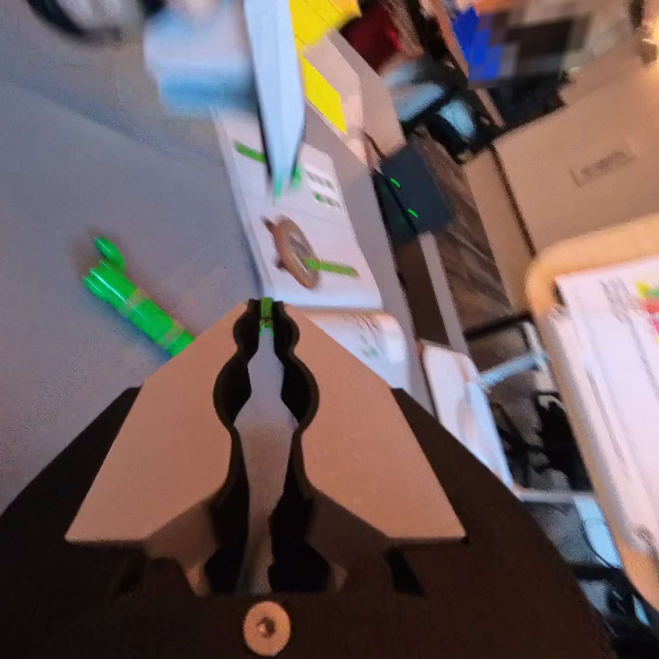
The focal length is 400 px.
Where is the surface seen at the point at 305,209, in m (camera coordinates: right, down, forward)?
(-0.029, -0.116, 0.399)

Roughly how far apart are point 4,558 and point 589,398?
43.1 cm

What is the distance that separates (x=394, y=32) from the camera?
3194 mm

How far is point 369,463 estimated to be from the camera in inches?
3.07

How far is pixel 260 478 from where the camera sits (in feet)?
0.786

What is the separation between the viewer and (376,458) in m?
0.079

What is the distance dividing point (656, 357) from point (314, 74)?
1.590 ft

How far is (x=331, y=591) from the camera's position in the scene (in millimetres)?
241

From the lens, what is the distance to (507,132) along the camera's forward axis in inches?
111.29

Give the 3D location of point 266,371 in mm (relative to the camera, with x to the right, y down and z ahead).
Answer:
(-47, 30, 277)

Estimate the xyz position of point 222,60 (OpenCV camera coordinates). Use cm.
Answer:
(-4.2, -10.0, 15.2)

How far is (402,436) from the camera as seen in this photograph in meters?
0.085

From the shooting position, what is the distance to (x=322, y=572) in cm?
24.3

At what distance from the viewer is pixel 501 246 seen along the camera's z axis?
5.387 m

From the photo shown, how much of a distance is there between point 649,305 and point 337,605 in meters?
0.455
